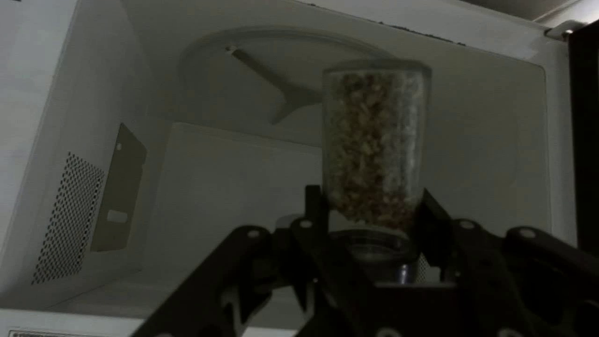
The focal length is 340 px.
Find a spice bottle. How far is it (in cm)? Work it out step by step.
Location: (376, 144)
Edge pixels: (374, 259), (377, 60)
Apparent size = sqrt((377 - 374)^2 + (259 - 60)^2) = 199 px
True size ≈ 7.7 cm
Depth = focal length * true size / apparent size = 340 * 7.7 / 199 = 13.2 cm
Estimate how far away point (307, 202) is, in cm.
14.5
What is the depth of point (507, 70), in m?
0.30
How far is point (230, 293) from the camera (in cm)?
9.4
